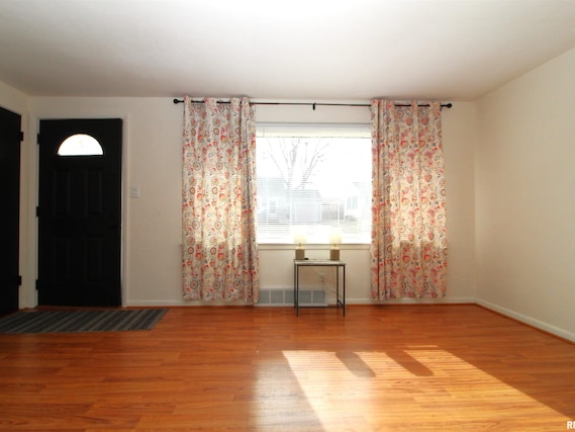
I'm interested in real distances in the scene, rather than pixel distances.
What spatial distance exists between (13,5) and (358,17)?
237 centimetres

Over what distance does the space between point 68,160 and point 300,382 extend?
11.8ft

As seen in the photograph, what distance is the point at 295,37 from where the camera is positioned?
2.42m

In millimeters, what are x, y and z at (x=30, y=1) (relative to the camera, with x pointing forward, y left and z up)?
(1948, 1715, 1430)

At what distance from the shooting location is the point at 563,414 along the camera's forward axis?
1.72 meters

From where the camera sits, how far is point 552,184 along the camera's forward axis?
289 cm

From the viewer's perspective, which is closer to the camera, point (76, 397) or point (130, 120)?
point (76, 397)

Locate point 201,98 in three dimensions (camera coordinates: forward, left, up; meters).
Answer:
(3.61, 1.04, 1.42)

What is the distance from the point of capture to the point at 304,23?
2.24 meters

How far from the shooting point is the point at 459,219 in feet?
12.7

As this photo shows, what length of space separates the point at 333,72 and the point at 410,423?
2.90 metres

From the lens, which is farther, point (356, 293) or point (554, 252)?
point (356, 293)

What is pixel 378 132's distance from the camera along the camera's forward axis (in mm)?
3735

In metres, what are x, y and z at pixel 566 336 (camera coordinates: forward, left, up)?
(2.75, -2.44, -1.06)

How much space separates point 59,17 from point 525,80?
419 cm

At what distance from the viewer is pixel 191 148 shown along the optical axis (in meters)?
3.57

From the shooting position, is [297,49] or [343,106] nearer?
[297,49]

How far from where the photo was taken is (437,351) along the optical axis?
2.50 metres

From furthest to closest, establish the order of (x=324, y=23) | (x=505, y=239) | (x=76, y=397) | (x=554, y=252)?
1. (x=505, y=239)
2. (x=554, y=252)
3. (x=324, y=23)
4. (x=76, y=397)

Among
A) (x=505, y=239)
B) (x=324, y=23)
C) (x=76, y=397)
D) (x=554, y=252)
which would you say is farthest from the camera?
(x=505, y=239)

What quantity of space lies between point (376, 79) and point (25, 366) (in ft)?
12.9

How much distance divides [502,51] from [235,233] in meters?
3.10

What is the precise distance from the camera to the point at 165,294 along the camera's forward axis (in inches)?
142
